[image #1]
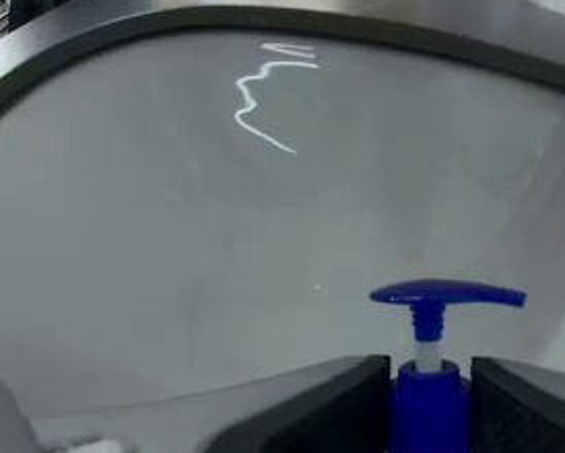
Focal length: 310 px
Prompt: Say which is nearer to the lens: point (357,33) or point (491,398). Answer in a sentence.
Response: In the depth comparison of point (357,33) and point (491,398), the closer one is point (491,398).

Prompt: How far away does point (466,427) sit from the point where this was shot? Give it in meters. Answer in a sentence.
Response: The distance between the camera and point (466,427) comes out to 0.08 metres.

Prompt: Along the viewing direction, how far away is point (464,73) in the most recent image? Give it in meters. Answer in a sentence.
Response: The camera depth at point (464,73) in the most recent image is 0.11 metres.

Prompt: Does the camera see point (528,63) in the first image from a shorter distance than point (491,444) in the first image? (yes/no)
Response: no

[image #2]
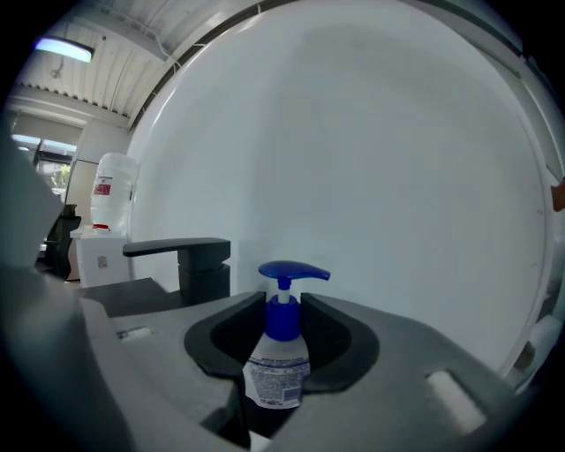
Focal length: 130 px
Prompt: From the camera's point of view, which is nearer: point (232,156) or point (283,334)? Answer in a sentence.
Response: The nearer to the camera, of point (232,156) and point (283,334), is point (283,334).

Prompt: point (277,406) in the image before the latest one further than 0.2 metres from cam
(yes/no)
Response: no

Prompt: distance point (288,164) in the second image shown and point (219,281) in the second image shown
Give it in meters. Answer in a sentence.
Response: In the real scene, point (288,164) in the second image shown and point (219,281) in the second image shown are separated by 0.17 metres, point to point.

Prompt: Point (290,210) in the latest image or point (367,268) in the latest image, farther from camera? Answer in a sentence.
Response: Comparing how far point (290,210) in the latest image and point (367,268) in the latest image are from the camera, the farther is point (290,210) in the latest image.

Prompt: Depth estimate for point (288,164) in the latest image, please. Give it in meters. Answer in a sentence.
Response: From where the picture was taken, point (288,164) in the latest image is about 0.17 metres away.

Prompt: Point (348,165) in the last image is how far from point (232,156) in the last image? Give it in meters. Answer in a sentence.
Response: In the real scene, point (232,156) in the last image and point (348,165) in the last image are separated by 0.19 metres, point to point.

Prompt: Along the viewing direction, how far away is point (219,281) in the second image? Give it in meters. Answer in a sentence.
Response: Along the camera's viewing axis, point (219,281) in the second image is 0.13 metres out.

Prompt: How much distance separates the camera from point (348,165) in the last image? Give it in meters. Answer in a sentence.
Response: The camera sees point (348,165) in the last image at a depth of 0.14 metres.

